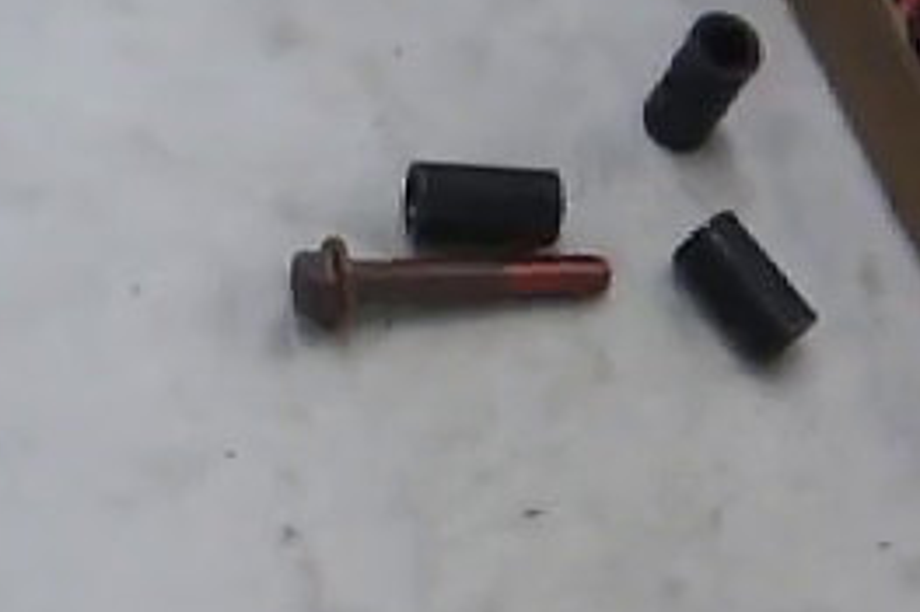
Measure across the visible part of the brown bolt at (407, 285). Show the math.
Physical size ~ 7.4 cm
Endpoints: (292, 285), (606, 285)
Size in pixels = 606 - 292 = 314 px
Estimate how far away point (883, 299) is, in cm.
42.2
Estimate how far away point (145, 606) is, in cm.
34.6
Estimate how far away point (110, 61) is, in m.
0.384
